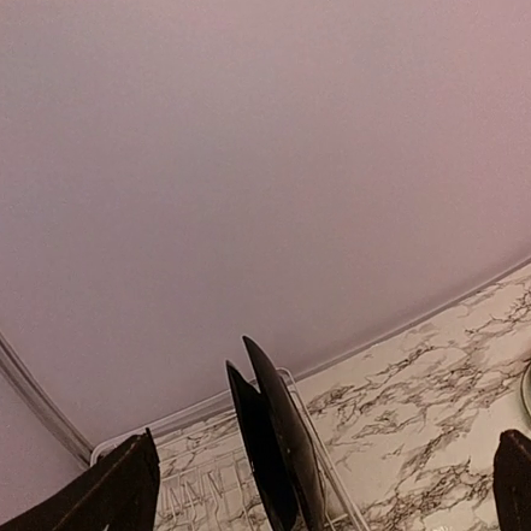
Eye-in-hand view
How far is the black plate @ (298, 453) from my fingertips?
24.3 centimeters
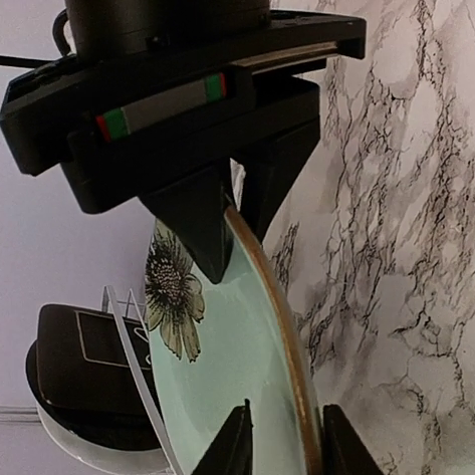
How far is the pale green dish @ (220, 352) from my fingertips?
6.3 centimeters
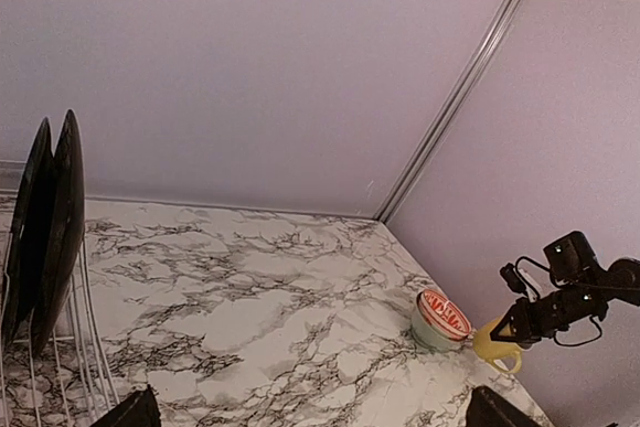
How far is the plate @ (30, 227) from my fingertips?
23.0 centimeters
